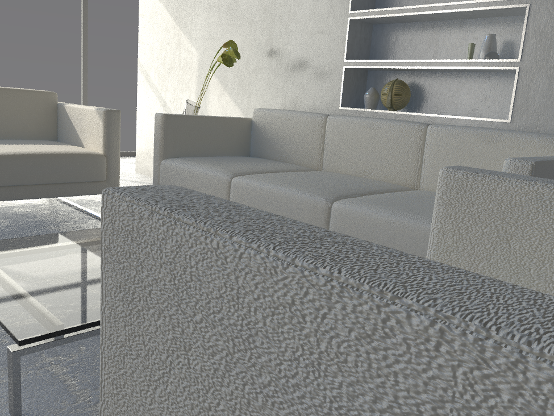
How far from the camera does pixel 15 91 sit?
2793 mm

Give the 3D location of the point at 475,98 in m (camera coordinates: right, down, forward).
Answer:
(0.97, -0.54, 2.46)

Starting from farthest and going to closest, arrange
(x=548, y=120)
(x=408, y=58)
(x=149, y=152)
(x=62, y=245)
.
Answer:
1. (x=149, y=152)
2. (x=408, y=58)
3. (x=548, y=120)
4. (x=62, y=245)

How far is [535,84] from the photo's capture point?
2.06 metres

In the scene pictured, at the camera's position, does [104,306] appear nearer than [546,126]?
Yes

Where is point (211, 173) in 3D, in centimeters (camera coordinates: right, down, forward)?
(-30, -16, 229)

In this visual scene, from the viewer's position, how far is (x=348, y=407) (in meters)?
0.29

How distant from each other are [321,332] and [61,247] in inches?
58.2

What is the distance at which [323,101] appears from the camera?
286cm

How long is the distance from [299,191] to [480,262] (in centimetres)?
107

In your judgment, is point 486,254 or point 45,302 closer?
point 486,254

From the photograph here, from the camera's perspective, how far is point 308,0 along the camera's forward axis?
2.88 m

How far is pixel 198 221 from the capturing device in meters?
0.38

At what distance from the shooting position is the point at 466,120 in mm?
2281

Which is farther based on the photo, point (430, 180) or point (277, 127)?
point (277, 127)

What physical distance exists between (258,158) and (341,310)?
2.54 m

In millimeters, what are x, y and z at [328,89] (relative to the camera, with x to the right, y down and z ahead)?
(288, -668, 2832)

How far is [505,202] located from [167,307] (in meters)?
0.66

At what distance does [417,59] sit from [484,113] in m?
0.42

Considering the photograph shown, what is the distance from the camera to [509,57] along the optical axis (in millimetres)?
2324

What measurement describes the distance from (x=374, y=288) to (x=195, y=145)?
2.53 metres

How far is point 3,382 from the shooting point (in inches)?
46.6

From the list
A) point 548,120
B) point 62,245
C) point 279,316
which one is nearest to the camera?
point 279,316
